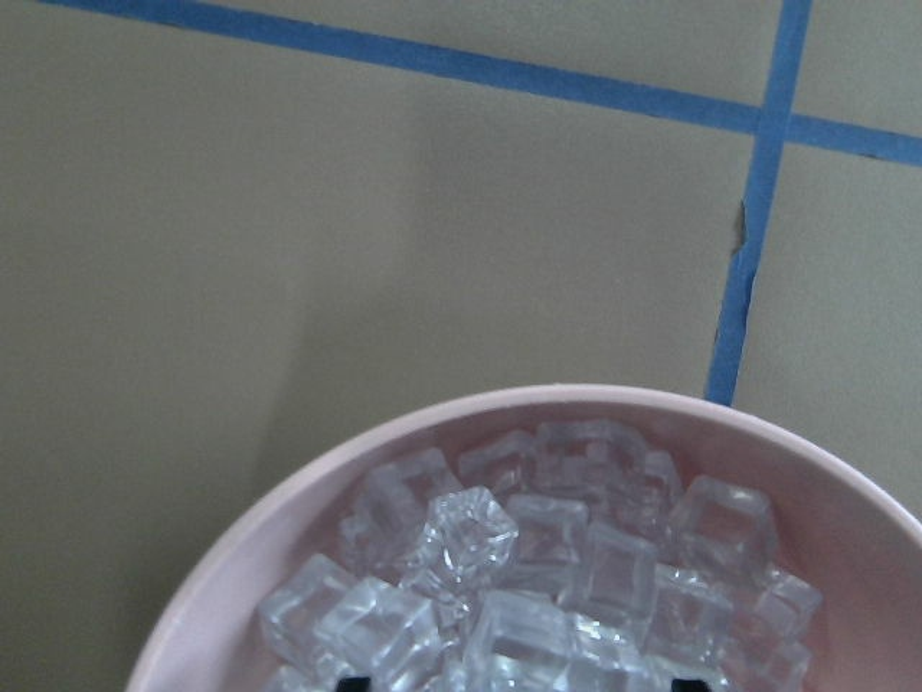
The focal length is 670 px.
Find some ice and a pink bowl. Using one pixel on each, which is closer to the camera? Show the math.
Ice: pixel (722, 522), depth ≈ 18.8 cm
Pink bowl: pixel (850, 539), depth ≈ 16.1 cm
Comparison: 16.1 < 18.8
Answer: pink bowl
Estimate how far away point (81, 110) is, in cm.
23.1
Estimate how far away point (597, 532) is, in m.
0.19
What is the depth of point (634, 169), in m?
0.23
